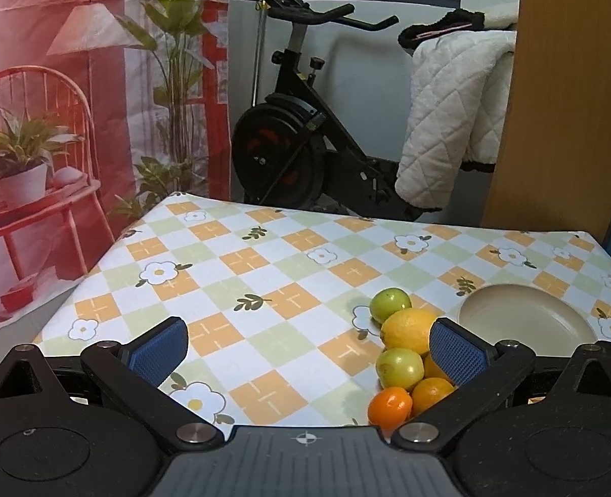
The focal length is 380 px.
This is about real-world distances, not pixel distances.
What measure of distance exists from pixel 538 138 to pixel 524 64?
0.534 ft

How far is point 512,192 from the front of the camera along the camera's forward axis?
29.91 inches

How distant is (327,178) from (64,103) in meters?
0.99

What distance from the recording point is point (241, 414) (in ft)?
1.07

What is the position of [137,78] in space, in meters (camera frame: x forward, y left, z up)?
(0.884, 0.461, 0.458)

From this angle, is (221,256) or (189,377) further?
(221,256)

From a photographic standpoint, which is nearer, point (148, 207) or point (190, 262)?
point (190, 262)

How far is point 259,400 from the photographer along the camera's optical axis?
0.34 m

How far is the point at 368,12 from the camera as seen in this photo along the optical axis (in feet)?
4.19

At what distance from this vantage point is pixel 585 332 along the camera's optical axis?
379 mm

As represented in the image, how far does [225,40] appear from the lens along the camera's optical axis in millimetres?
1074

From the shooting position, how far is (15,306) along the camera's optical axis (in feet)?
2.56

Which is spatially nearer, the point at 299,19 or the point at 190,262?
the point at 190,262

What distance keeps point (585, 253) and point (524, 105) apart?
33.2 cm

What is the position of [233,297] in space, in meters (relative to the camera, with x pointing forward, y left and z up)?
(0.473, 0.091, -0.063)

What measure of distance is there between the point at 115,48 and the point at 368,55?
1006 millimetres

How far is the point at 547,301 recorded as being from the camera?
44.1cm
